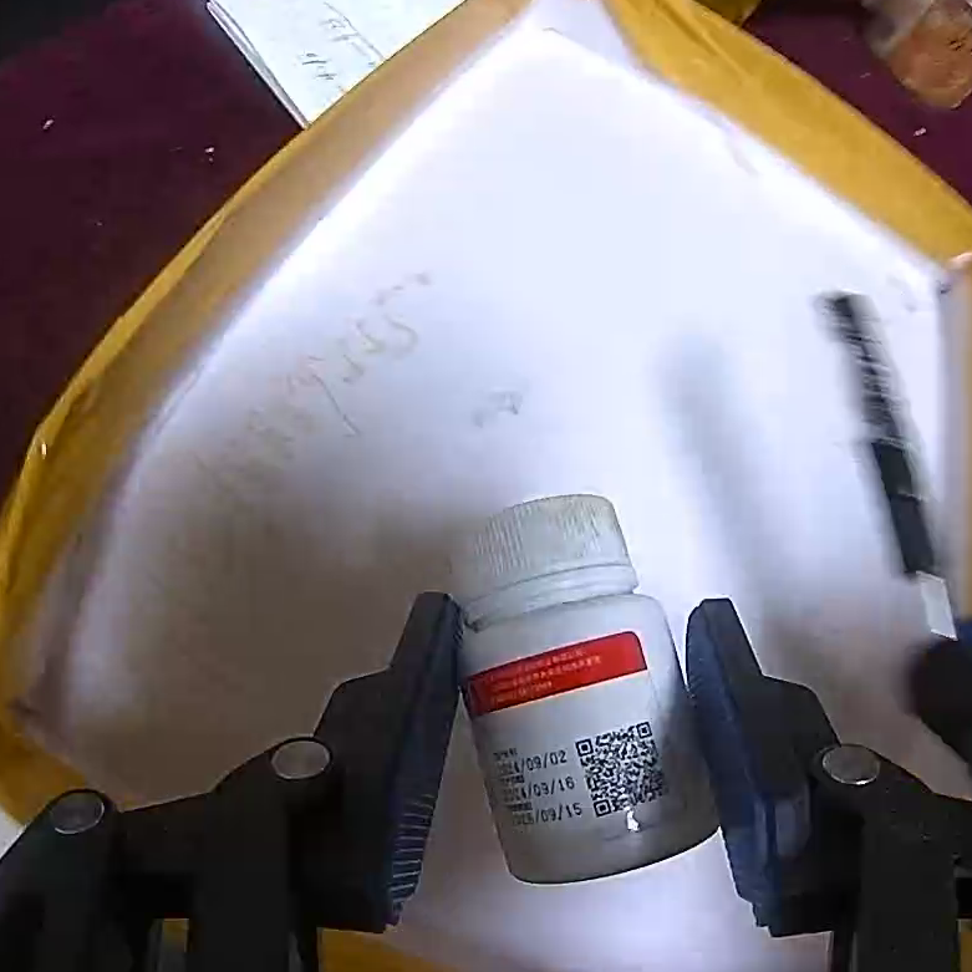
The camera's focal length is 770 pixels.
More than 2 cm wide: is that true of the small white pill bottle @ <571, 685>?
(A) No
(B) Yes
(B) Yes
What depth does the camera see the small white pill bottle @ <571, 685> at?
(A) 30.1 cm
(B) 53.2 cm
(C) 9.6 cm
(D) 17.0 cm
(C) 9.6 cm
